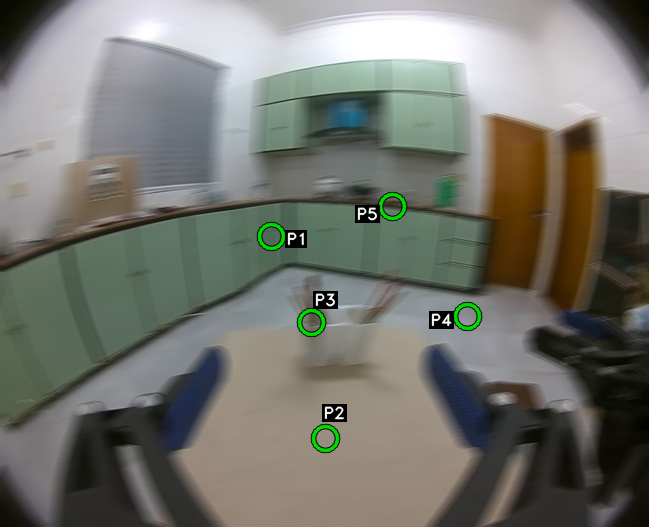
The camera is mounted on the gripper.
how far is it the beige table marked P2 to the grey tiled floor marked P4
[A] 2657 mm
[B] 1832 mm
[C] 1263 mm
B
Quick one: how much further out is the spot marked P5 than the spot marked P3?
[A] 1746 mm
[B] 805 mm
A
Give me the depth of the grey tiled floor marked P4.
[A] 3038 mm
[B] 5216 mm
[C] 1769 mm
C
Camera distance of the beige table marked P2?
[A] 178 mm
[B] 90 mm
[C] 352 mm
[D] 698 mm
C
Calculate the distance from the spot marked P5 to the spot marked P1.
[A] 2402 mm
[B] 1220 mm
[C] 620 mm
B
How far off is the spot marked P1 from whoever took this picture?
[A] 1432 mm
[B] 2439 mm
B
